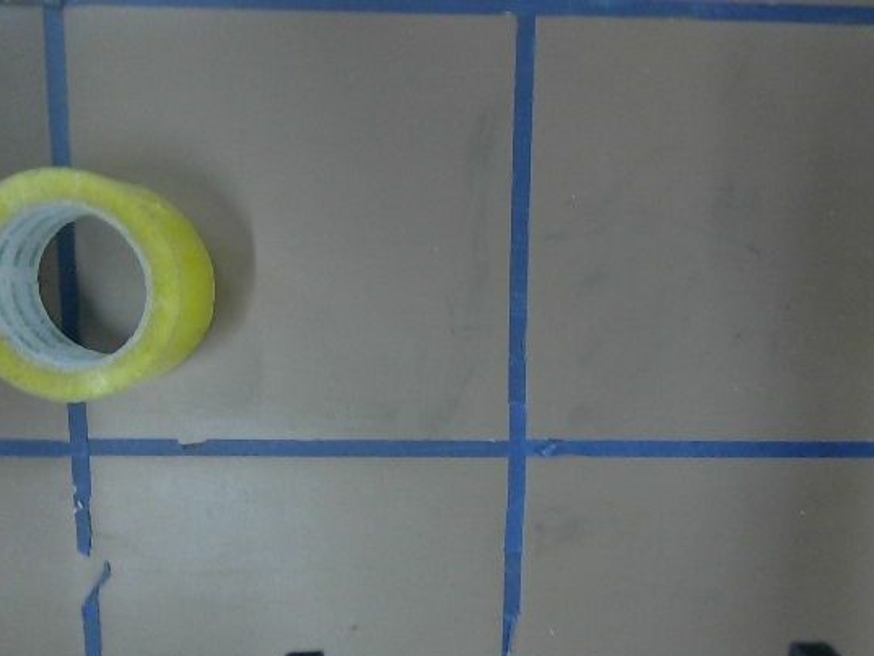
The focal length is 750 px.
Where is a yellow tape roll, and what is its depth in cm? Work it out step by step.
Position in the image: (25, 210)
Edges: (92, 174), (92, 397)
Span in the image = 397 - 174 = 223 px
Physical span ≈ 10.8 cm
Distance = focal length · physical span / span in the image = 750 · 10.8 / 223 = 36.3 cm
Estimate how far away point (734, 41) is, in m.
0.40
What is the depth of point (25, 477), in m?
0.43
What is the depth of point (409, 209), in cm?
40.8
